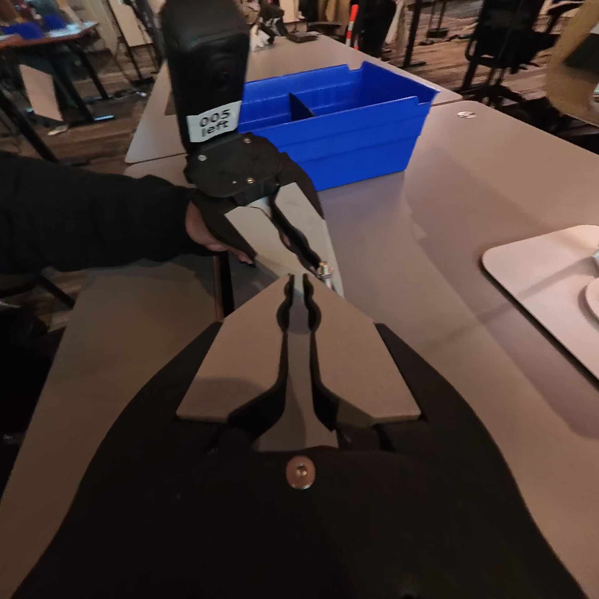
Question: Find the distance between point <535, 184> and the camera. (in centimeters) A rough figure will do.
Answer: 36

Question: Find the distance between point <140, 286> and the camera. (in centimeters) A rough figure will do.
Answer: 29

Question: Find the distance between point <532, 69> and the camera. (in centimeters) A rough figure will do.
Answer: 287

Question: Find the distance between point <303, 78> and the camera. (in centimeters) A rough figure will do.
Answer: 43

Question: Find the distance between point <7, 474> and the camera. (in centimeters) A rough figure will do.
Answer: 25

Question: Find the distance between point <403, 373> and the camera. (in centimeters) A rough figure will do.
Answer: 8

